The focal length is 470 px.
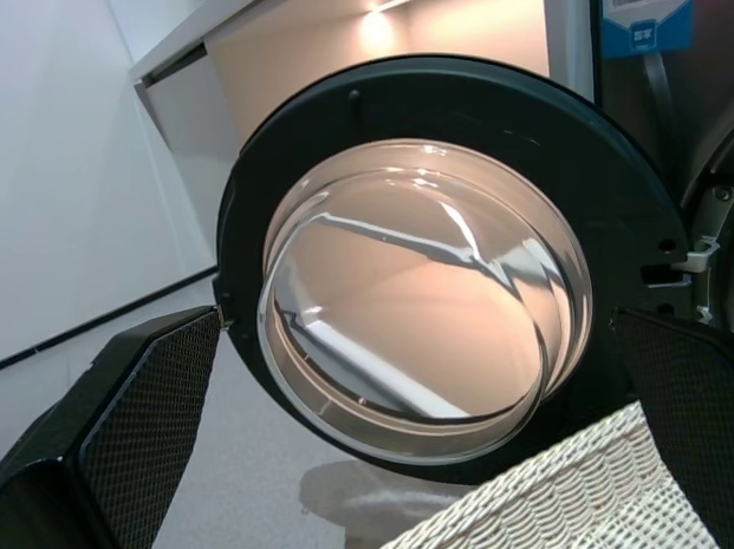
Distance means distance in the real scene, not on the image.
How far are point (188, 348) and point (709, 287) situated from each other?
41.3cm

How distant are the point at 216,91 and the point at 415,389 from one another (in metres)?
0.876

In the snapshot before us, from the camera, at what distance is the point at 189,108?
122.2 centimetres

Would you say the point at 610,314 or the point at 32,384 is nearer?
the point at 610,314

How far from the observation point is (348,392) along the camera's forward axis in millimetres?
399

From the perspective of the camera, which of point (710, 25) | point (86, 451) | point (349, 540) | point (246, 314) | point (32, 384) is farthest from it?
point (32, 384)

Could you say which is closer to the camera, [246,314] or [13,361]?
[246,314]

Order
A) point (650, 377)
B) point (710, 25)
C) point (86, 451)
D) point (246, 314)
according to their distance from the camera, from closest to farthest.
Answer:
point (86, 451), point (650, 377), point (710, 25), point (246, 314)

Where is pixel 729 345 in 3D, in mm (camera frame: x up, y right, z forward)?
(-12, 61, 77)

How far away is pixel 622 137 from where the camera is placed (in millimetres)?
325

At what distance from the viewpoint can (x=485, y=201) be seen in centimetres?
33.5

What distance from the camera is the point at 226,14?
2.432 ft

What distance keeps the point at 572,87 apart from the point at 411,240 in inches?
6.90

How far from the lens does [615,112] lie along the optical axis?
1.181 feet

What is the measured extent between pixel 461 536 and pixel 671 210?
0.264 m

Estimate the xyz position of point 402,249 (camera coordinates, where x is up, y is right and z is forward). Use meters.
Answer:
(0.018, 0.026, 0.344)

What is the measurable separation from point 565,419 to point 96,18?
1.741 m

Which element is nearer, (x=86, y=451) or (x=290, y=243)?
(x=86, y=451)

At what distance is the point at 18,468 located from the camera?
0.057 m

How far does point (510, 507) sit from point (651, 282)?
198mm

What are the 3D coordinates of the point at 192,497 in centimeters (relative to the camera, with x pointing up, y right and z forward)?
(-41.4, -32.4, 84.9)

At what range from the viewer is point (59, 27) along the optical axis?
1.415m

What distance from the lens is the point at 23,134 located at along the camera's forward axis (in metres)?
1.448
